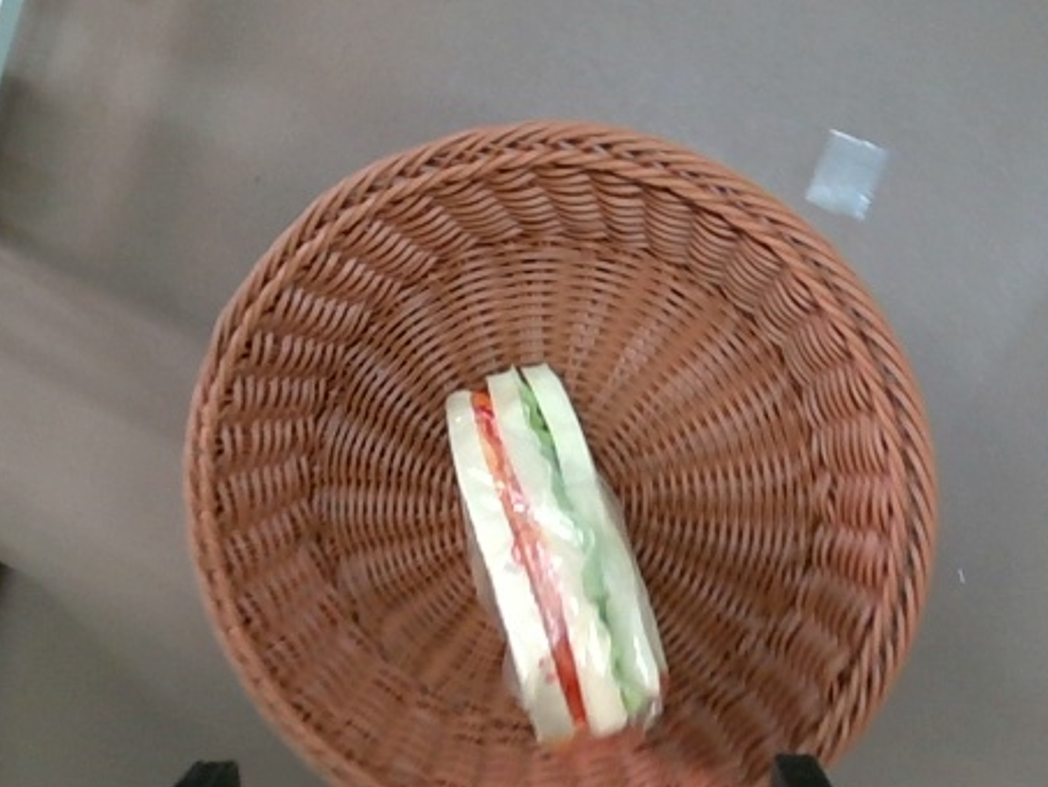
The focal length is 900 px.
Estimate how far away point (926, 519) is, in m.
0.327
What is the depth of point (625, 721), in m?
0.281
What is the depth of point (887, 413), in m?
0.322
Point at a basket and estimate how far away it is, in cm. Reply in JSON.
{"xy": [341, 403], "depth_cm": 39.6}
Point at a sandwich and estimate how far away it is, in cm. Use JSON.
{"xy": [554, 559], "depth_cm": 31.0}
